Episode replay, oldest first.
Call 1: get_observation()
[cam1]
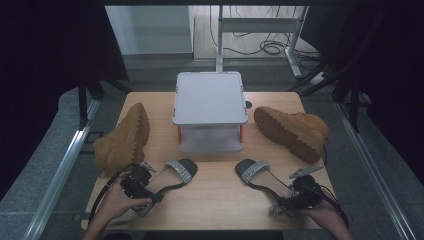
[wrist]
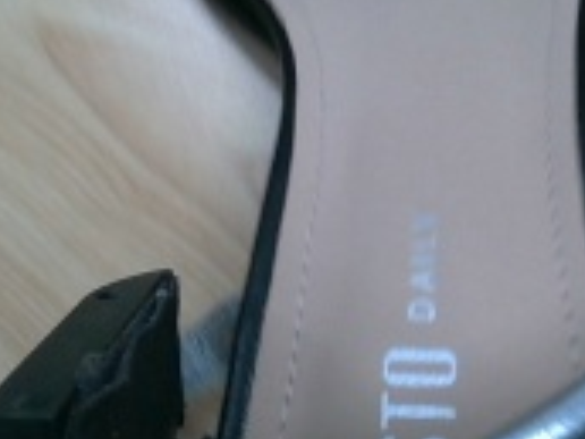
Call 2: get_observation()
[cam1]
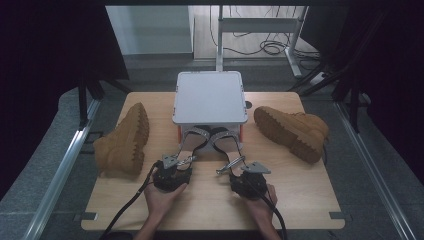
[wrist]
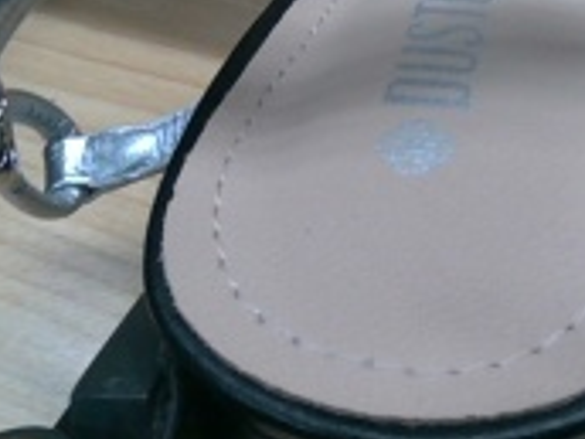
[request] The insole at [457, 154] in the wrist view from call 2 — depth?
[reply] Roughly 0.074 m.
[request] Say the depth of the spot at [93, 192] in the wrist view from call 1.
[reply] I'd estimate 0.155 m.
